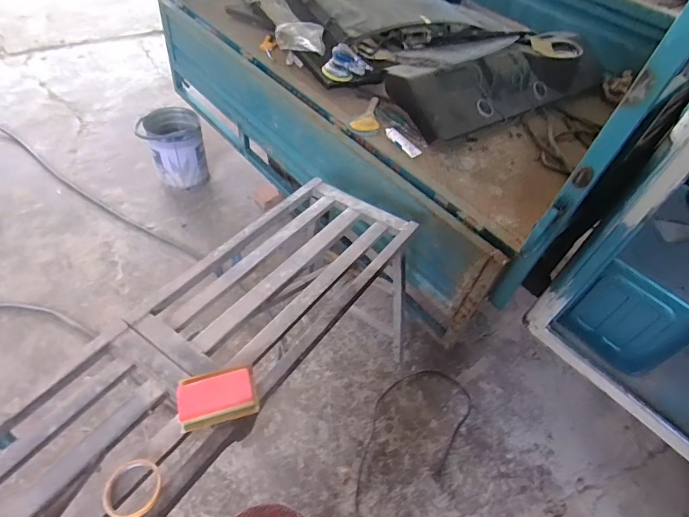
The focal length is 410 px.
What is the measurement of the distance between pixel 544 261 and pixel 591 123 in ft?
2.054

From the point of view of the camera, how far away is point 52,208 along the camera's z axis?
2.087 meters

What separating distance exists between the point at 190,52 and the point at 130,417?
192.6cm

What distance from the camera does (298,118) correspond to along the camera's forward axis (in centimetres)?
164.9

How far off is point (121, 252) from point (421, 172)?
143.2 cm

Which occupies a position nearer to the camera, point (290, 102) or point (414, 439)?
point (414, 439)

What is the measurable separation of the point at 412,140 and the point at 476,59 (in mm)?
439

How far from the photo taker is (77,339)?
63.56 inches

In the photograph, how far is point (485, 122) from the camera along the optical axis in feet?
5.010

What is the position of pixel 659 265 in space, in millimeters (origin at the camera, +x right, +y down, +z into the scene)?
(846, 18, 1111)

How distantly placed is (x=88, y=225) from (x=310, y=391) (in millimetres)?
1384

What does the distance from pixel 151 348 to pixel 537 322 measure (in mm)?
1106

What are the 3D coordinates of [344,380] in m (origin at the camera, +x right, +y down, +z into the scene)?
(-0.001, 0.468, 1.590)

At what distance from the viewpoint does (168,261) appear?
190.5 cm

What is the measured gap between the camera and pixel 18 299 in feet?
5.722

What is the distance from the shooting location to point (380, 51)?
1.746 metres

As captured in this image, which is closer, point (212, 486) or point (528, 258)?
point (528, 258)

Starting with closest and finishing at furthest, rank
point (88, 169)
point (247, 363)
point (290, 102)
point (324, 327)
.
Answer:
point (247, 363), point (324, 327), point (290, 102), point (88, 169)

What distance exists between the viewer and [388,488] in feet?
4.589

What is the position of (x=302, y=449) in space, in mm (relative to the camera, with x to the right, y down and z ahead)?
(-147, 663, 1437)

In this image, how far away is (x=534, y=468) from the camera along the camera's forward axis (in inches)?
58.68

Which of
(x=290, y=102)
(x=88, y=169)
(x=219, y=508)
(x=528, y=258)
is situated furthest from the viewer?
(x=88, y=169)

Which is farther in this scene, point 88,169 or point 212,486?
point 88,169
